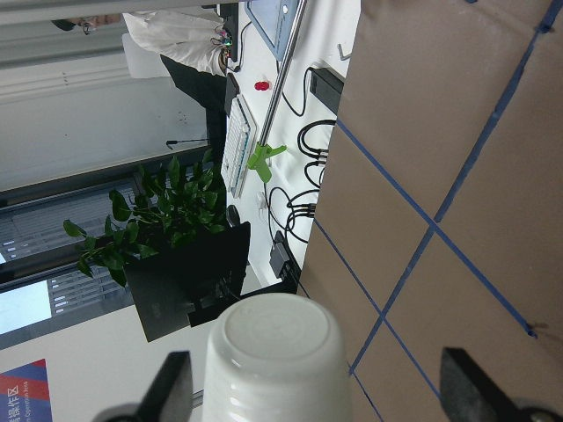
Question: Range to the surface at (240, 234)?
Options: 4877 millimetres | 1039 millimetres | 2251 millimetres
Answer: 1039 millimetres

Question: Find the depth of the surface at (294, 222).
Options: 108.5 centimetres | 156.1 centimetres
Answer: 108.5 centimetres

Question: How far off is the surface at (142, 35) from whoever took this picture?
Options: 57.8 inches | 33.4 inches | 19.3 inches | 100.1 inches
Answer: 57.8 inches

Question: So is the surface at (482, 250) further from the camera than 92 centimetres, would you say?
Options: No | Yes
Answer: No

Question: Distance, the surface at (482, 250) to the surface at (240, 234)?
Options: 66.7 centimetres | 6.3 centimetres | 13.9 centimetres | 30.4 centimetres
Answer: 66.7 centimetres

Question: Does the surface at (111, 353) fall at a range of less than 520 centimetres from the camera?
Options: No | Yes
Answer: Yes

